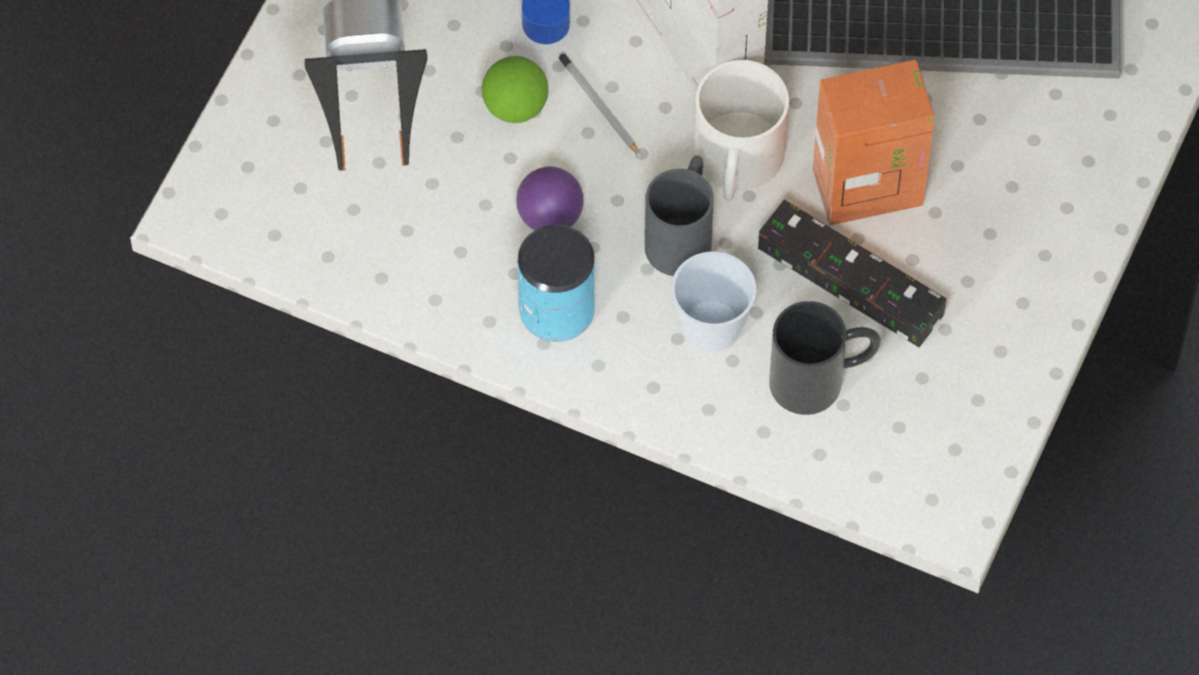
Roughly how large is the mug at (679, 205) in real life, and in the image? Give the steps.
Actual size ≈ 9.8 cm
Endpoints: (678, 268), (680, 169)
Size in the image = √((680 - 678)² + (268 - 169)²) = 99 px
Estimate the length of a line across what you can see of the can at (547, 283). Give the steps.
Actual size ≈ 7.3 cm
Endpoints: (518, 283), (594, 283)
Size in the image = 594 - 518 = 76 px
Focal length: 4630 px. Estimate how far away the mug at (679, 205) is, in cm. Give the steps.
Distance from the camera = focal length × actual size / size in the image = 4630 × 9.8 / 99 = 458.3 cm
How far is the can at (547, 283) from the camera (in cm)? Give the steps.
Distance from the camera = focal length × actual size / size in the image = 4630 × 7.3 / 76 = 444.7 cm
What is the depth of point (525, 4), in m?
4.630
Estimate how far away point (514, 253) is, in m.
4.541
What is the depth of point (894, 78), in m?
4.429
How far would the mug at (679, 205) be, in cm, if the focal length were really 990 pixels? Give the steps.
Distance from the camera = focal length × actual size / size in the image = 990 × 9.8 / 99 = 98.0 cm
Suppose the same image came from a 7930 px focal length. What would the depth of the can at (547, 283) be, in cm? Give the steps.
Distance from the camera = focal length × actual size / size in the image = 7930 × 7.3 / 76 = 761.7 cm
